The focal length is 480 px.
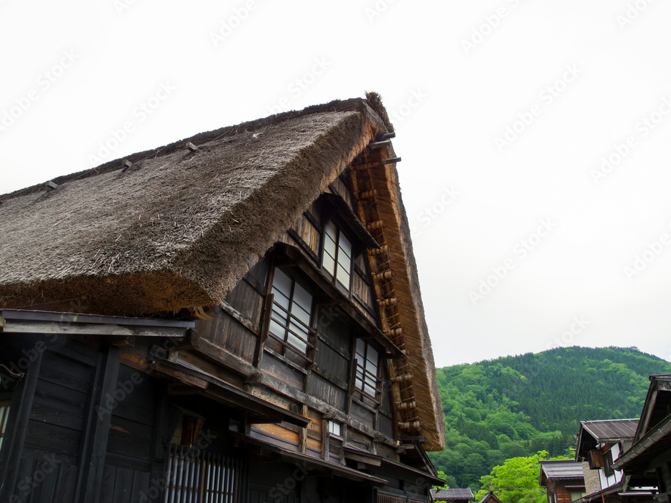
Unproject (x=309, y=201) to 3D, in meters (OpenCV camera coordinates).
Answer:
(-0.33, -0.63, 6.04)

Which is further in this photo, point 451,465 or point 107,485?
point 451,465

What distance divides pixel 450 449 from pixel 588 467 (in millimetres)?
33198

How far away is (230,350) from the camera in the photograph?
5.73 meters

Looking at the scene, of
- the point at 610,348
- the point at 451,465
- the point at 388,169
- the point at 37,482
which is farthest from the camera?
the point at 610,348

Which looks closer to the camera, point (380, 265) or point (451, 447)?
point (380, 265)

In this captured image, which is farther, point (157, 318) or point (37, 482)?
point (157, 318)

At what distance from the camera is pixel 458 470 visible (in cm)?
4907

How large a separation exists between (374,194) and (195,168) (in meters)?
3.99

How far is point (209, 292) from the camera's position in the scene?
4.09 m

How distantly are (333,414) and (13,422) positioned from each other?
16.6 ft

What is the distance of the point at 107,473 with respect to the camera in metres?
4.07

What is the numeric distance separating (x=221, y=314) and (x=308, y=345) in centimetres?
220

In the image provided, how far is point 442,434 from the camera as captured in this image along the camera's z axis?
1032 cm

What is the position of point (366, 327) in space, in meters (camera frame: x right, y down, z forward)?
(0.56, 1.36, 8.57)

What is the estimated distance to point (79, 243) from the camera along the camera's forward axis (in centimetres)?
471

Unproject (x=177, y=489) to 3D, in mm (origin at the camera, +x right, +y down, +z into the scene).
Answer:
(-1594, 2394, 4788)

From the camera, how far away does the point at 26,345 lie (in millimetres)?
3688

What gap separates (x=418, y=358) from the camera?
9.99m

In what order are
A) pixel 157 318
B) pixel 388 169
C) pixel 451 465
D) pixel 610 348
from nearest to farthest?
pixel 157 318 < pixel 388 169 < pixel 451 465 < pixel 610 348

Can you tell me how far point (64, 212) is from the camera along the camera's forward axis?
22.7 feet

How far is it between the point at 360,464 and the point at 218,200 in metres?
5.71

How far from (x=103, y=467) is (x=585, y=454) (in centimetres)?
2066
